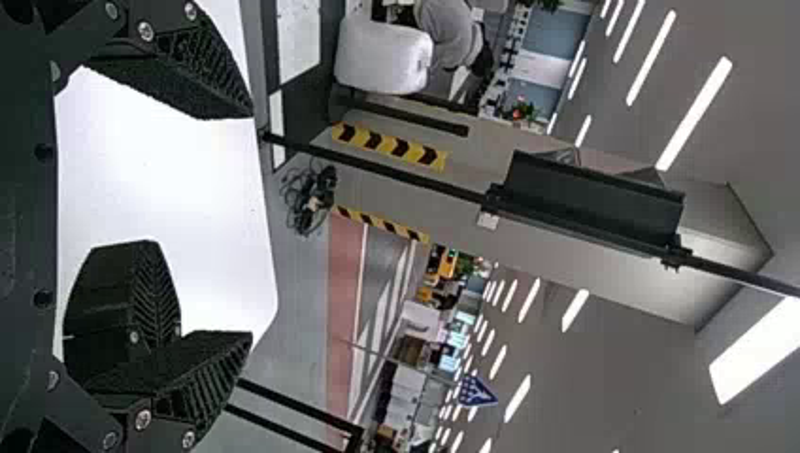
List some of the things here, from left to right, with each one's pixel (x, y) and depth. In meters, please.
- yellow black striped barrier: [406, 151]; 2.672 m
- yellow black striped barrier: [408, 233]; 3.071 m
- ceiling light: [521, 393]; 6.264 m
- ceiling light: [574, 308]; 5.179 m
- ceiling light: [657, 46]; 5.468 m
- ceiling light: [721, 70]; 3.484 m
- ceiling light: [774, 336]; 1.996 m

